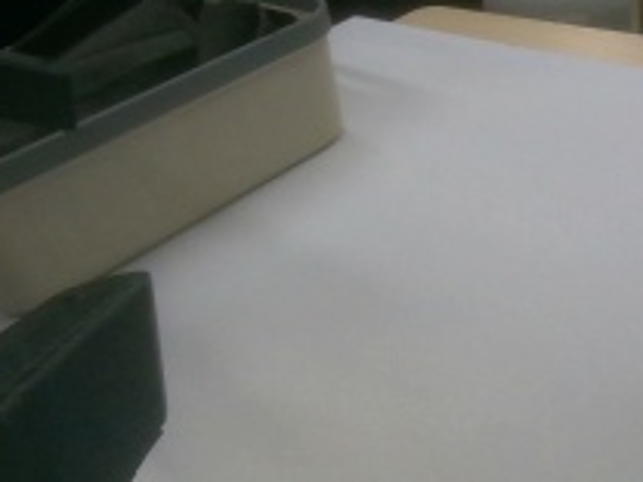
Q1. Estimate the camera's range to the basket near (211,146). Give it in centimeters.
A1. 41.6 cm

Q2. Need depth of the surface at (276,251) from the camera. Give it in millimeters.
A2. 389 mm

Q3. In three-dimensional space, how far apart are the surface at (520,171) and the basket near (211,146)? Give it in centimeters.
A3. 18.6 cm

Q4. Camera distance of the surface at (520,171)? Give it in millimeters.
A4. 391 mm

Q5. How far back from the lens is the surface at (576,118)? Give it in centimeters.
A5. 42.4 cm

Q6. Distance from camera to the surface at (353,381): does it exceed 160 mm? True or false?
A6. true

